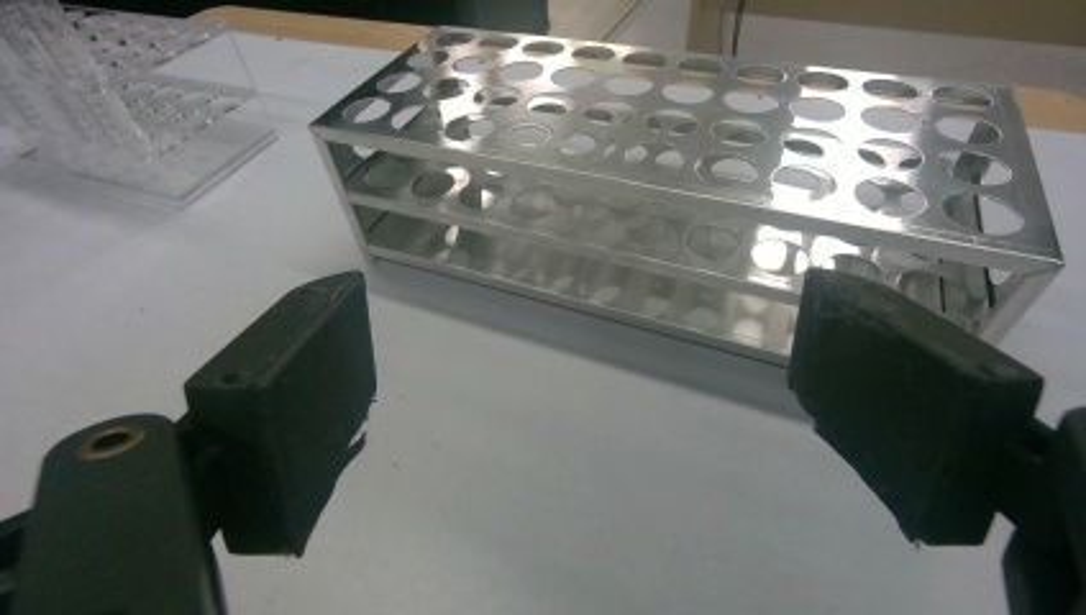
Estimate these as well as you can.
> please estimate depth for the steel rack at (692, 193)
About 16.9 cm.
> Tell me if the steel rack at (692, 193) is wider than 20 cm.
No.
